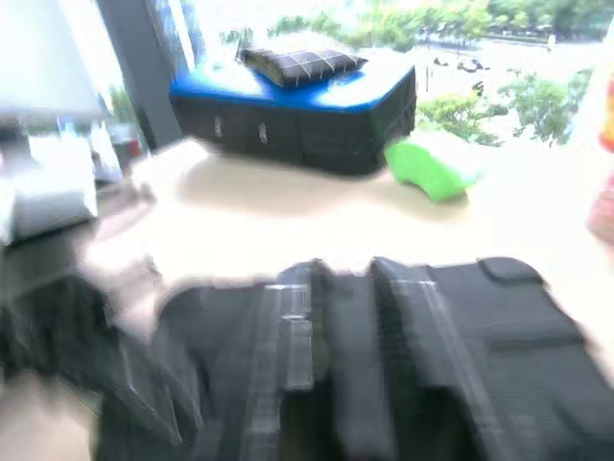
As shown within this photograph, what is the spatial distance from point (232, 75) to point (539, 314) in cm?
47.2

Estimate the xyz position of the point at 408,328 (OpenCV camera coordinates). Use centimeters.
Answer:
(1.8, 1.7, 6.6)

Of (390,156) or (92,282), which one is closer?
(92,282)

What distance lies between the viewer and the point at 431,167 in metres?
0.371

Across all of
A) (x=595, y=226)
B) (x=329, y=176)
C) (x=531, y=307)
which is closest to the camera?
(x=531, y=307)

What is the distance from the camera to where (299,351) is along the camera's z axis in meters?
0.061

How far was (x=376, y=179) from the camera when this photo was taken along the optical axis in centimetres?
41.8

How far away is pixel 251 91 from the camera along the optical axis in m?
0.476

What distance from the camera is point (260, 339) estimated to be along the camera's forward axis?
2.51 inches

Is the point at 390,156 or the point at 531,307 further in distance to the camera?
the point at 390,156

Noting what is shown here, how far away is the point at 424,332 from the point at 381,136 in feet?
1.318

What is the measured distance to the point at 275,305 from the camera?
0.225ft

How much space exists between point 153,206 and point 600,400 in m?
0.435

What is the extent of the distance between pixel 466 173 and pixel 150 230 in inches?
12.99

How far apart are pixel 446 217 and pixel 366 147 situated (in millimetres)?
134

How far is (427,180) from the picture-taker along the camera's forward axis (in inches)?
14.81

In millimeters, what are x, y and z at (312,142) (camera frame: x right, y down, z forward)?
(11, -107, 453)

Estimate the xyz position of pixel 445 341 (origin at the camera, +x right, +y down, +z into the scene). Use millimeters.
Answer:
(24, 18, 63)

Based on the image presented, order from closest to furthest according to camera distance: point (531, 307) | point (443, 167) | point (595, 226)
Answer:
1. point (531, 307)
2. point (595, 226)
3. point (443, 167)

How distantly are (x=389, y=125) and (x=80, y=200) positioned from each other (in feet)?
1.215

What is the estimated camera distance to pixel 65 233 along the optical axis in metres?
0.166

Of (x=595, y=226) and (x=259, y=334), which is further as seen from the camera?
(x=595, y=226)

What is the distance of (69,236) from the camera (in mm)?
166
